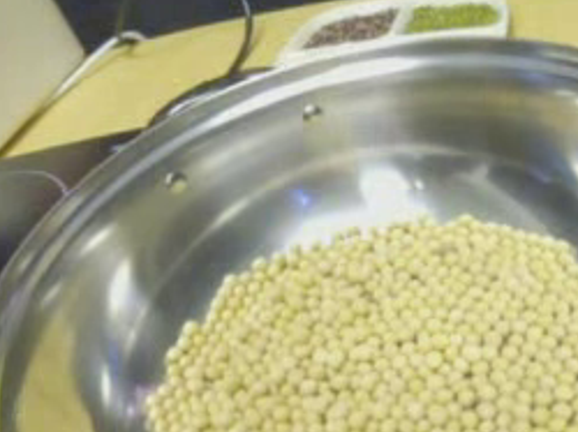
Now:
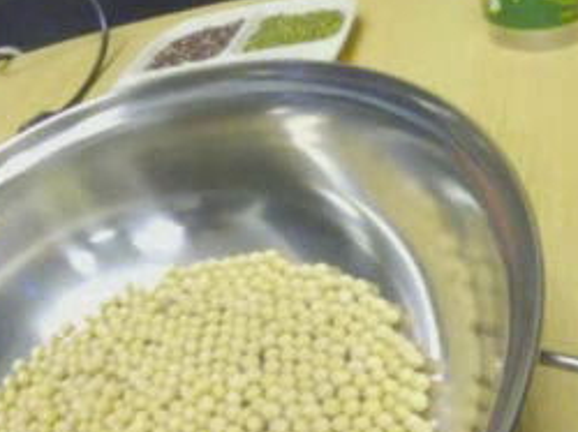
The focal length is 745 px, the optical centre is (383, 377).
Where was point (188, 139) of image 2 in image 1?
[409, 99]
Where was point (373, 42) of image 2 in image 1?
[528, 33]
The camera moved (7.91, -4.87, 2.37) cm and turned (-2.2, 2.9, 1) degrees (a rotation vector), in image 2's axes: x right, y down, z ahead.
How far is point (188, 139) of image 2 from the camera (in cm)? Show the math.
Same point in image 1: (409, 99)
Lens distortion: too large to triangulate
Estimated depth: about 27.8 cm
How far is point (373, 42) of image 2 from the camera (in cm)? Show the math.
Same point in image 1: (528, 33)
Lens distortion: too large to triangulate
Estimated depth: about 43.0 cm
